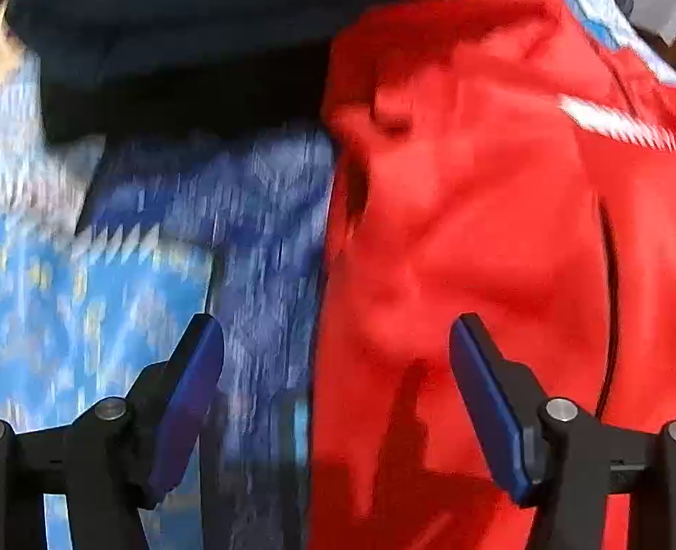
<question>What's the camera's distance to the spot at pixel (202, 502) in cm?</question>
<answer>about 18.4 cm</answer>
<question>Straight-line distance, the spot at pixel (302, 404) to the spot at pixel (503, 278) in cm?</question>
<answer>about 11.2 cm</answer>
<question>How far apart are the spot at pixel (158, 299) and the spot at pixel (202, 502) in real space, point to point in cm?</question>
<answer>about 10.3 cm</answer>
